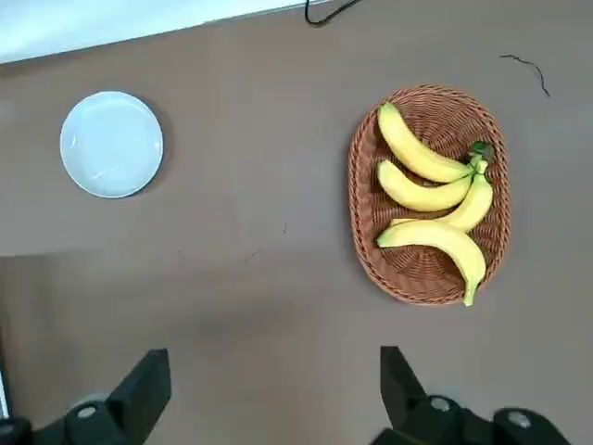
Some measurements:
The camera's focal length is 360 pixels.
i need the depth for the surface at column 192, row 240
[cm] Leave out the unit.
64.7
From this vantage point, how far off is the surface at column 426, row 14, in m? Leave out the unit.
0.616
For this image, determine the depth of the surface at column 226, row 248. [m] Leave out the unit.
0.645
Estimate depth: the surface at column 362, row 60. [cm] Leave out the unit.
62.4
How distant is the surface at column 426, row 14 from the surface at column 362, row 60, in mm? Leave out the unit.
135
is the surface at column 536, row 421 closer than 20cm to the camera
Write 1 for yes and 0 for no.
1
